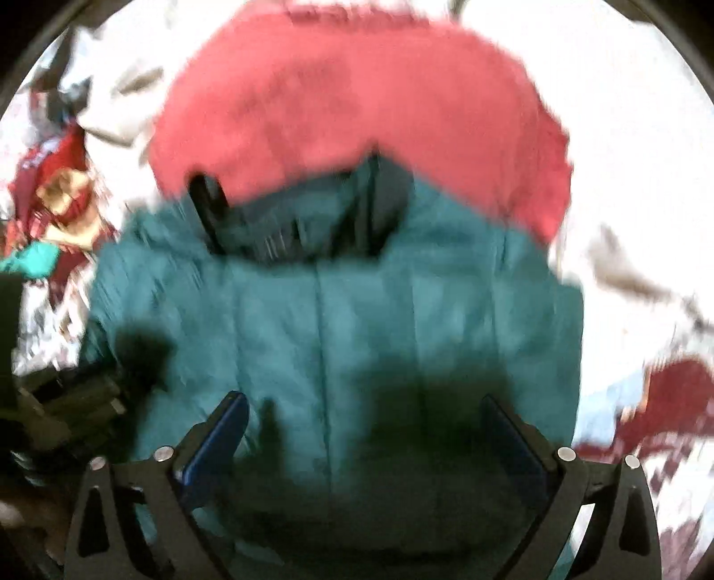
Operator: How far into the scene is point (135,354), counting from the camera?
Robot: About 15.6cm.
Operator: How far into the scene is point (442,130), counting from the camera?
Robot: About 15.8cm.
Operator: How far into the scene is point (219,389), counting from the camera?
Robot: About 14.3cm.
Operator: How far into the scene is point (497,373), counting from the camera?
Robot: About 15.2cm.
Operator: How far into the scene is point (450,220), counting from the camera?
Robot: About 18.4cm.
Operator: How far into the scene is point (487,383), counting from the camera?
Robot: About 14.9cm.
